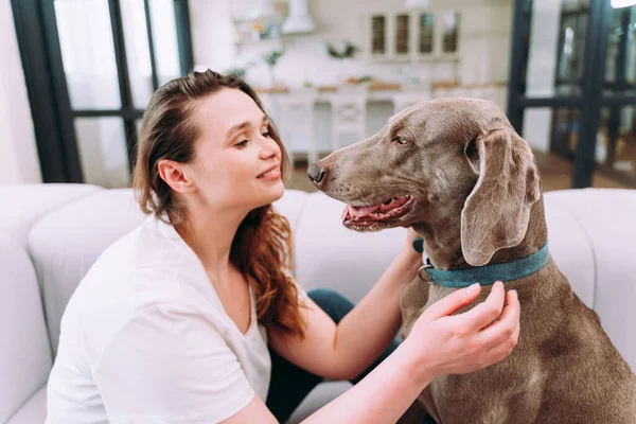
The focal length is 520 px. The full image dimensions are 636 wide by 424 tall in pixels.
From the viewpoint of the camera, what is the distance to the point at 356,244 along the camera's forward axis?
1599 millimetres

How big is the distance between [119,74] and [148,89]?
0.59 meters

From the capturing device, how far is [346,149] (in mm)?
1107

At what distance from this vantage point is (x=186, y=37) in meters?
5.40

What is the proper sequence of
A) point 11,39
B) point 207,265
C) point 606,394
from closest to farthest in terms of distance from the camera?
1. point 606,394
2. point 207,265
3. point 11,39

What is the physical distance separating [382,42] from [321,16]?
3.02ft

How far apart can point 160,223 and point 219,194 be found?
0.15 metres

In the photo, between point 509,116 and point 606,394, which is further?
point 509,116

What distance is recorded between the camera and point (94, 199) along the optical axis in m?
1.81

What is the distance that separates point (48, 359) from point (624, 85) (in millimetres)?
4216

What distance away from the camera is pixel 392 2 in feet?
23.1

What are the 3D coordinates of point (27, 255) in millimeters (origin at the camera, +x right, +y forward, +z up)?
(-860, 1525, -130)

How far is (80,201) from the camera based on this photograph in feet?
5.90

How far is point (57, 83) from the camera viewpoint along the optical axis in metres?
3.42

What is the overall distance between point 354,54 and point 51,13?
14.4 feet

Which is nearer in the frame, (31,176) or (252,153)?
(252,153)

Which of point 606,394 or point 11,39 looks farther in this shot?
point 11,39

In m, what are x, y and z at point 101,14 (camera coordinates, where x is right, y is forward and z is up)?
(-1.58, 3.77, 1.44)

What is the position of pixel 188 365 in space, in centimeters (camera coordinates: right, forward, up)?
(-24, 96, -28)

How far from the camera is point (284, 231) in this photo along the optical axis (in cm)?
150

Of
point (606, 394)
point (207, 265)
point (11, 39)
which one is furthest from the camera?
point (11, 39)

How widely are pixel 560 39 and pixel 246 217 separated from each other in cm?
350

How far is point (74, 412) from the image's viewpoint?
111cm
